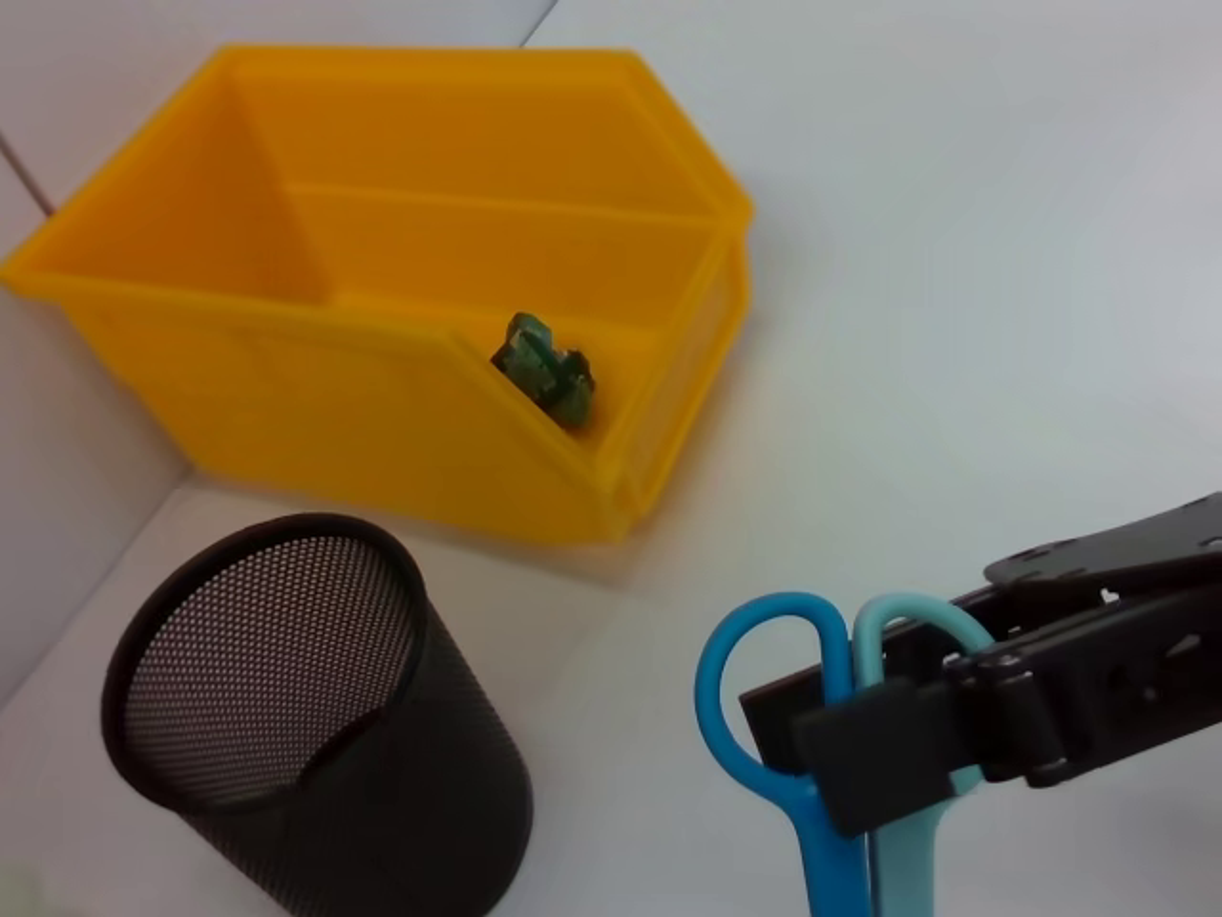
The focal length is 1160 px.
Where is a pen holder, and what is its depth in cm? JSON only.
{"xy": [294, 705], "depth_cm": 33.4}
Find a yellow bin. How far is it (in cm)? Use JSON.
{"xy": [302, 258], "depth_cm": 49.5}
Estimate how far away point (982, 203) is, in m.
0.469
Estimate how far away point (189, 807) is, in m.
0.259
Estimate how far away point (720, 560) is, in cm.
38.6
